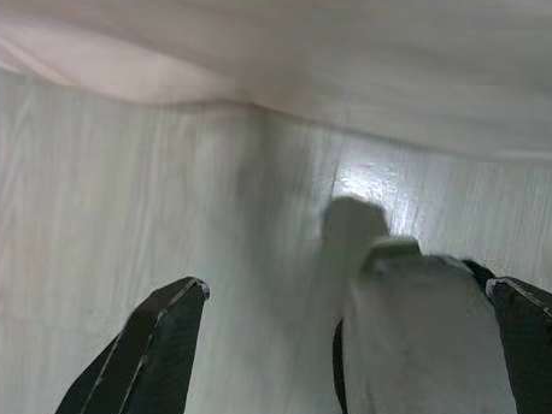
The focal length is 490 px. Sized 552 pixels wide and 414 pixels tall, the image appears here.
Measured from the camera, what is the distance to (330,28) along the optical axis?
0.187 m

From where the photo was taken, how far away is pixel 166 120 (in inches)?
22.65

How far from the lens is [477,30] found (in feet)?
0.518

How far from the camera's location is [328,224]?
22.24 inches

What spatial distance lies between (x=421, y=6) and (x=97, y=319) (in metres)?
0.543

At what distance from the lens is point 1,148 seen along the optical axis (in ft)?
1.954

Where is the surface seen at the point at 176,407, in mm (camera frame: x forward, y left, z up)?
(90, 18, -36)

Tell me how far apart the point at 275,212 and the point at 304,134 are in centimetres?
9.5

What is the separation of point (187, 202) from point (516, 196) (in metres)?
0.377

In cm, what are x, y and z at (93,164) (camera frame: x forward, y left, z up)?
(58.8, 21.0, 4.9)

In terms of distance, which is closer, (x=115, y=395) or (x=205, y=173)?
(x=115, y=395)

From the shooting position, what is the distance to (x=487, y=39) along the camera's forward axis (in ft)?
0.529

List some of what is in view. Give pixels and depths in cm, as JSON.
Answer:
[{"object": "pale wood floor", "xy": [71, 208], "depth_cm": 59.2}]

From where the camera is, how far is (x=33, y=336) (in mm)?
599

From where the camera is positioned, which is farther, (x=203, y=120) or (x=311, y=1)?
(x=203, y=120)

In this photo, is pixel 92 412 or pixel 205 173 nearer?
pixel 92 412

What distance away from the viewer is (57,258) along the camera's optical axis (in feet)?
1.952

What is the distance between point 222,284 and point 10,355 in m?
0.267
